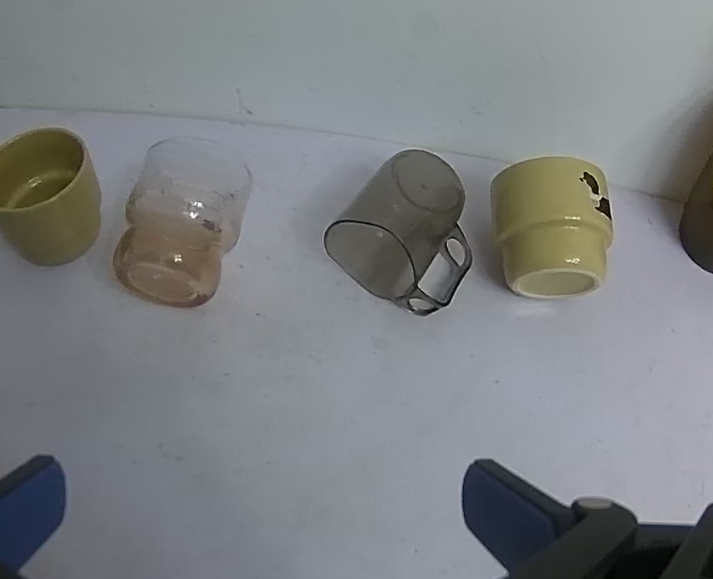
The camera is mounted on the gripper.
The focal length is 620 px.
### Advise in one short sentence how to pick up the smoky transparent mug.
Grip it gently by its handle or around its sides, since it is lying tipped over and could roll.

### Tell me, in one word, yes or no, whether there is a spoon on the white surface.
No

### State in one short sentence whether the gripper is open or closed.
The gripper is open, with its fingers spread wide apart.

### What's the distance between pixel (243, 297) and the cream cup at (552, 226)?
0.215 m

